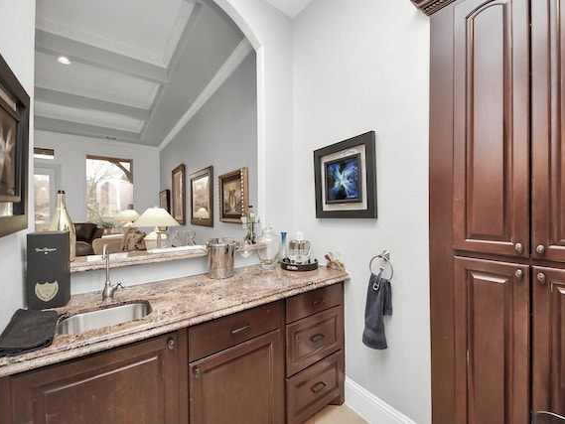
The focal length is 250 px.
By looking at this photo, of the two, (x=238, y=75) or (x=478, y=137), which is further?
(x=238, y=75)

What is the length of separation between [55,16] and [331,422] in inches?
143

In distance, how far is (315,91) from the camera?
1941 millimetres

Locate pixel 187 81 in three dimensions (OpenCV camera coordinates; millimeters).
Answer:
(-1005, -1380, 2653)

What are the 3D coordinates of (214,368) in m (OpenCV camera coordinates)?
(-0.30, 0.71, 1.13)

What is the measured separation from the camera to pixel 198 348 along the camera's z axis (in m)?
1.09

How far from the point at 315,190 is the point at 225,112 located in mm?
1293

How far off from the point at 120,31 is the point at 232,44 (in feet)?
3.13

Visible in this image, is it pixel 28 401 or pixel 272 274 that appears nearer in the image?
pixel 28 401

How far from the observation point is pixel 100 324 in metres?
1.19

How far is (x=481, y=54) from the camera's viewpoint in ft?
3.42

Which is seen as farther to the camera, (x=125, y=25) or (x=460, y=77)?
(x=125, y=25)

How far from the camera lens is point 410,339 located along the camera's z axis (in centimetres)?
137

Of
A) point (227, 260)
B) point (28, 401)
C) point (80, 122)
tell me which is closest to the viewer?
point (28, 401)

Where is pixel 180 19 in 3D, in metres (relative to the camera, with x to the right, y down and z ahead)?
(-0.84, -1.58, 2.06)

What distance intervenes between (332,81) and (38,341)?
2.06 m

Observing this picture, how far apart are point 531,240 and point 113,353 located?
64.1 inches

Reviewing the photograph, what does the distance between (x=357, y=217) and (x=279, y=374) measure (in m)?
1.04

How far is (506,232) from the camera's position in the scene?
978mm

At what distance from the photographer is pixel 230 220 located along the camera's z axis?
228 cm

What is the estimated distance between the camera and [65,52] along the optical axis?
2208 millimetres

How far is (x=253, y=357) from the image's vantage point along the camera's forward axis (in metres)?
1.26

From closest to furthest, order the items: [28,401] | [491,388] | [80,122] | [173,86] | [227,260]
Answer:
1. [28,401]
2. [491,388]
3. [227,260]
4. [80,122]
5. [173,86]
